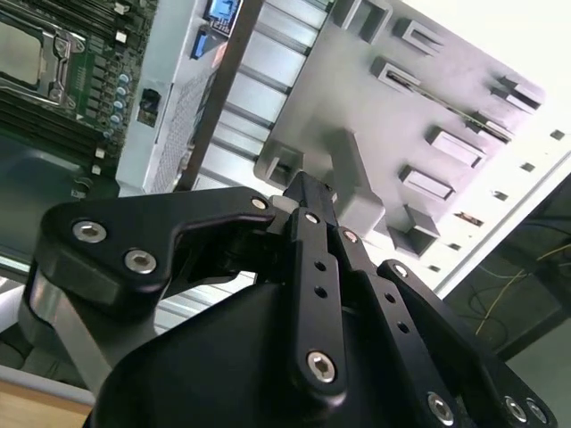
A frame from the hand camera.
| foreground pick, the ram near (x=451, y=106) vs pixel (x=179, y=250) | pixel (x=179, y=250) |
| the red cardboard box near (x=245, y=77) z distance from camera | can't see any red cardboard box |
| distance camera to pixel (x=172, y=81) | 177 millimetres |
